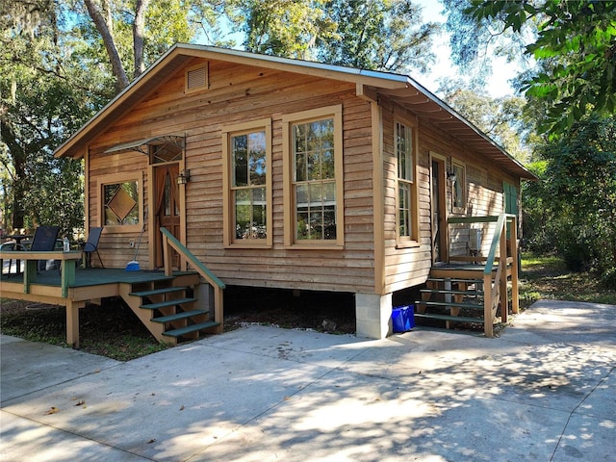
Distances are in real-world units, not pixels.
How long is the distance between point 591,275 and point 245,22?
17.2 meters

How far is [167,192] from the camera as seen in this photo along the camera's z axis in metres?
8.04

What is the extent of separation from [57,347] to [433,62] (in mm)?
23812

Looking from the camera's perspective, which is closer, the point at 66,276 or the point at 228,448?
the point at 228,448

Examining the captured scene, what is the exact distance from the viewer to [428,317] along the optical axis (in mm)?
6172

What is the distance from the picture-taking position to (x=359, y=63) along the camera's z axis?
75.2ft

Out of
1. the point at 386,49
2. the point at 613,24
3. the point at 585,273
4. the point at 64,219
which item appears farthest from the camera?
the point at 386,49

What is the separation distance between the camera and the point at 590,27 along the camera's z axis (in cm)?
296

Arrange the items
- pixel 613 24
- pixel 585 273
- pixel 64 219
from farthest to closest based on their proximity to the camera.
pixel 64 219 → pixel 585 273 → pixel 613 24

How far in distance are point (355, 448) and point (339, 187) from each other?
3.66 metres

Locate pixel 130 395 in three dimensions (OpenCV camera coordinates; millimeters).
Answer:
(-1620, 1497, 3898)

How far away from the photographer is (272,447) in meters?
2.90

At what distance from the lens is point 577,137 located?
35.3 feet

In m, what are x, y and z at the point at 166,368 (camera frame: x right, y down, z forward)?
(-1.53, 1.49, 4.65)

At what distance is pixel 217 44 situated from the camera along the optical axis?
20.5m

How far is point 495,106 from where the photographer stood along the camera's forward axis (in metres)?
28.0

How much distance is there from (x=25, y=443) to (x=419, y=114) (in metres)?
6.35

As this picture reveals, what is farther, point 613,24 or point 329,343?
point 329,343

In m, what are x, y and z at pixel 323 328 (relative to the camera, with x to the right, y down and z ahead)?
(0.24, 1.47, 6.43)

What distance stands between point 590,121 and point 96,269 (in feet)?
38.7

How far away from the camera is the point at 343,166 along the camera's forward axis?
587cm

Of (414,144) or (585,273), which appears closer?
(414,144)

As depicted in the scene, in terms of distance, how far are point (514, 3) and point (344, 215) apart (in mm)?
3355
